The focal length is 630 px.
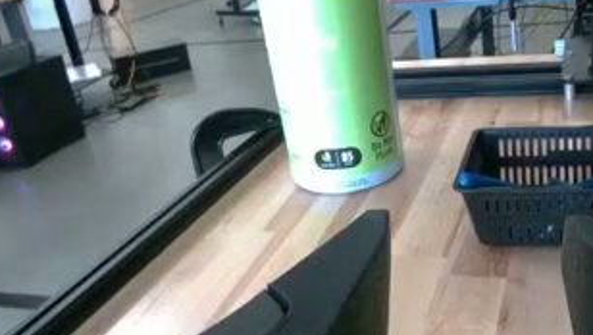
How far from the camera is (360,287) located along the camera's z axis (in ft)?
0.259

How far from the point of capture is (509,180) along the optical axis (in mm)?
526

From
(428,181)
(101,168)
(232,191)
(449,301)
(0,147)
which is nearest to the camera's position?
(449,301)

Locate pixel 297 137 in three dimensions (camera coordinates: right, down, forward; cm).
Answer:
(0.3, -2.7, 57.2)

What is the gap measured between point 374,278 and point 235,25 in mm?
4881

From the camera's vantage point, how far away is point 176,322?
1.503 feet

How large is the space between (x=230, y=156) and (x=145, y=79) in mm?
3524

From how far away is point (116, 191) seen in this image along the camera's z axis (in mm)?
2736

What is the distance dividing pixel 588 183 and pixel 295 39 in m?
0.264

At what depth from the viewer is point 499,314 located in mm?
383

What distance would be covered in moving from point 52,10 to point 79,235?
6.508ft

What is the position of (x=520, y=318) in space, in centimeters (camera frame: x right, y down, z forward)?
(14.0, 9.6, 37.6)

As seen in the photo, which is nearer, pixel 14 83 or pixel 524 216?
pixel 524 216

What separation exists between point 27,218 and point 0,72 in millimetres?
957

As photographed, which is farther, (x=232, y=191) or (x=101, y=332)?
(x=232, y=191)

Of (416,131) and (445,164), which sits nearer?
(445,164)

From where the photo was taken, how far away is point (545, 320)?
14.55 inches

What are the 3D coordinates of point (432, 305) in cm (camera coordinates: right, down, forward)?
(9.1, 9.2, 40.9)

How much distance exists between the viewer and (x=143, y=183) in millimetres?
2763

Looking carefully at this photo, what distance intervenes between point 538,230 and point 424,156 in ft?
0.674

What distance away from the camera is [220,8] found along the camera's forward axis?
188.47 inches

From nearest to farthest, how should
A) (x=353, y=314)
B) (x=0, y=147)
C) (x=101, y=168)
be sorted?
1. (x=353, y=314)
2. (x=101, y=168)
3. (x=0, y=147)

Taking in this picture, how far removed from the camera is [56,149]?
3512 millimetres
